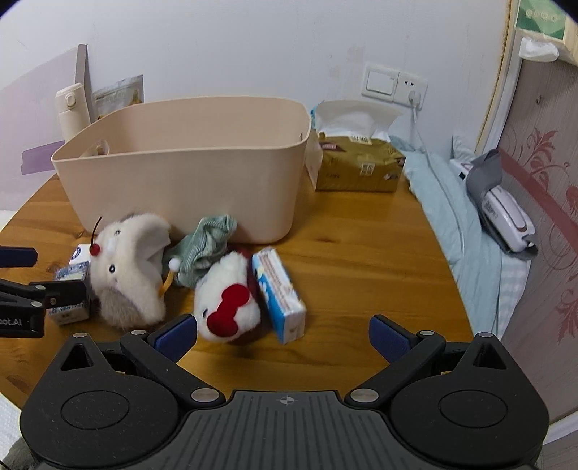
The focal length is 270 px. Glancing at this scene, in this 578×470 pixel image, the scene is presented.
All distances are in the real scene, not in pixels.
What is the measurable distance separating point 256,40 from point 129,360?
0.694 m

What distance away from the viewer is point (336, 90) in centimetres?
58.1

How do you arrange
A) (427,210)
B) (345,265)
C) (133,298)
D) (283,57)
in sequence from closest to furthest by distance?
(133,298), (345,265), (427,210), (283,57)

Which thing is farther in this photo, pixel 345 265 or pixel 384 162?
pixel 384 162

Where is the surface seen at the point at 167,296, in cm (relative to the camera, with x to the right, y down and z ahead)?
(-11.3, 4.0, 23.8)

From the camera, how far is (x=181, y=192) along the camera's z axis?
0.742ft

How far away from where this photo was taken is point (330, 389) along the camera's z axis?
0.621 ft

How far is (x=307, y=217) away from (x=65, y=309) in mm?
295

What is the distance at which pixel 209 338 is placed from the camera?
183mm

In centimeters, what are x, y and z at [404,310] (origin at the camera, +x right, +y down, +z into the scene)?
(11.7, 5.5, 24.6)

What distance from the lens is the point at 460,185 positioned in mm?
425

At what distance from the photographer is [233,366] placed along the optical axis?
0.649ft

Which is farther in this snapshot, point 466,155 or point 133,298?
point 466,155

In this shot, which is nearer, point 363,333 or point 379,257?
point 363,333

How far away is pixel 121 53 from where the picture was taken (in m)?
0.482

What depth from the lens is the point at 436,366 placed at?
7.7cm

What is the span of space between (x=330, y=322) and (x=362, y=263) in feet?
0.283

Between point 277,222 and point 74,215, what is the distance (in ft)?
1.058

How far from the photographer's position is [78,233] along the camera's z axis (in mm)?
291

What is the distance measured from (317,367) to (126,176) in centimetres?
23.5

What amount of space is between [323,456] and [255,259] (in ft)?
0.601

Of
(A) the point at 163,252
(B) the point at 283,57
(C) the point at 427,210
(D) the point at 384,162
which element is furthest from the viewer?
(B) the point at 283,57

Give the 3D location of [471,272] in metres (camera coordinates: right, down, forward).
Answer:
(0.336, 0.032, 0.406)
